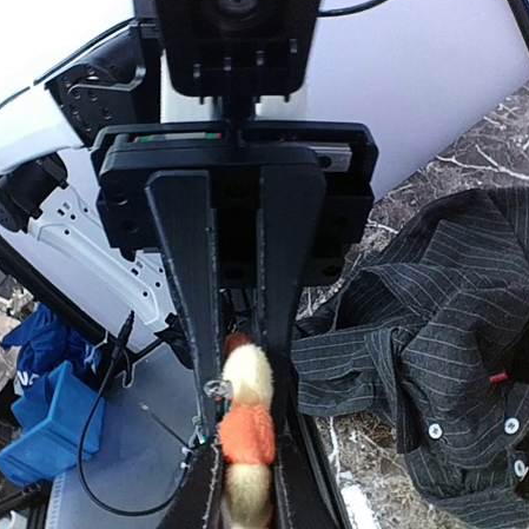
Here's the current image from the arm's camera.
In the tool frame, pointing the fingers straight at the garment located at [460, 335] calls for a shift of 5.3 inches to the right and 2.5 inches down.
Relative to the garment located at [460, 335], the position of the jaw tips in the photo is lower.
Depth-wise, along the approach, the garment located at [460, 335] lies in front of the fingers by 4.9 inches.
